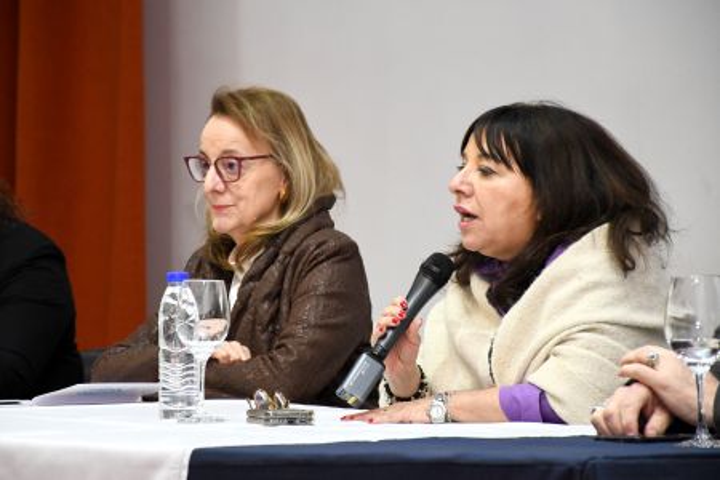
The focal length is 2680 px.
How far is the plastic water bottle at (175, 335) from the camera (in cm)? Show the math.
Edge pixels: (177, 270), (179, 416)
Physical span ≈ 24.3 cm
Span in the image = √((179 - 177)² + (416 - 270)²) = 146 px
Distance = focal length × physical span / span in the image = 2680 × 24.3 / 146 = 446.1 cm
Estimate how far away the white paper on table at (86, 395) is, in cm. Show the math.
Edge pixels: (34, 397), (157, 393)
Physical span ≈ 24.2 cm
Span in the image = √((157 - 34)² + (397 - 393)²) = 123 px
Distance = focal length × physical span / span in the image = 2680 × 24.2 / 123 = 527.3 cm
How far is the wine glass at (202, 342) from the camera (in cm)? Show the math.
Edge pixels: (205, 279), (204, 422)
Physical span ≈ 23.0 cm
Span in the image = √((205 - 204)² + (422 - 279)²) = 143 px
Distance = focal length × physical span / span in the image = 2680 × 23.0 / 143 = 431.0 cm
